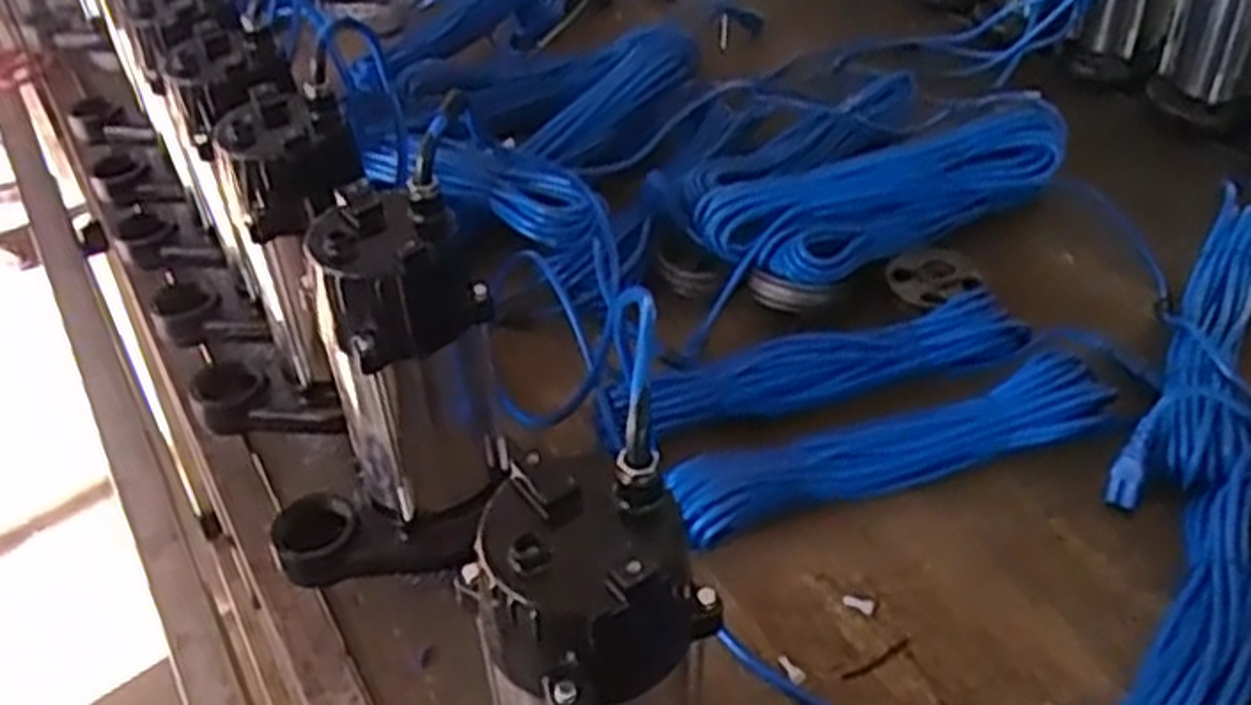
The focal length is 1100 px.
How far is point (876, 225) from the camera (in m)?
0.942
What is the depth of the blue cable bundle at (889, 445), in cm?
79.5
